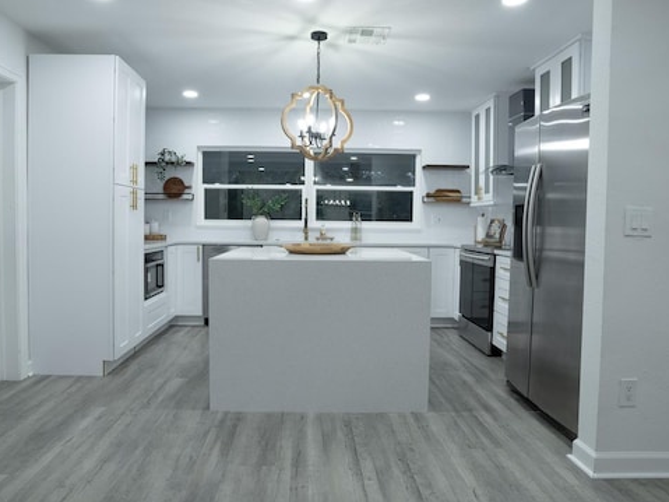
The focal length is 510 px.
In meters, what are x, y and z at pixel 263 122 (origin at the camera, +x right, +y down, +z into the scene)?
(-0.86, -1.55, 6.07)

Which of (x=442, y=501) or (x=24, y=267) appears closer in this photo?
(x=442, y=501)

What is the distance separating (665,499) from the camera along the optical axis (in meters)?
2.27

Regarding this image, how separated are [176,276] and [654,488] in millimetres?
4677

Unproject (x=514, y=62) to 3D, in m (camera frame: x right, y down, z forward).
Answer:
(1.48, -1.56, 4.20)

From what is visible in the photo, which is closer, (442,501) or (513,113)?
(442,501)

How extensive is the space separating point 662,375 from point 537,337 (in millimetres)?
784

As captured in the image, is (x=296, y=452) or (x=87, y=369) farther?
(x=87, y=369)

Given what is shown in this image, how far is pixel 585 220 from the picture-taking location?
103 inches

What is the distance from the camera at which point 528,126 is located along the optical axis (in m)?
3.34

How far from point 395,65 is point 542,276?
89.0 inches

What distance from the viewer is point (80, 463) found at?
2435mm

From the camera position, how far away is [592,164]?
2.51 m

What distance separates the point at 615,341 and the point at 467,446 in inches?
35.9

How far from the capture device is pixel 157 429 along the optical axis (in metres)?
2.86

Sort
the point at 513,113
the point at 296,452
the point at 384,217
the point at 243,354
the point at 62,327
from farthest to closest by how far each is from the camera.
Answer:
the point at 384,217, the point at 513,113, the point at 62,327, the point at 243,354, the point at 296,452

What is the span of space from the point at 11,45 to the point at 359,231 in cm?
395

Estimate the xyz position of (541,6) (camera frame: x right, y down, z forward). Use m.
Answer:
(1.27, -1.51, 3.13)

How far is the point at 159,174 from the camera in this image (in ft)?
19.6

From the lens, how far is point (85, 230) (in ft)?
12.1

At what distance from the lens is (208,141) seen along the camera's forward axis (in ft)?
19.8

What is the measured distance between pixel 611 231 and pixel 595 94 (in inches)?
26.3

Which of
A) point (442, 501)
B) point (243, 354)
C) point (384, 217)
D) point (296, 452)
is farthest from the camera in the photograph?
point (384, 217)
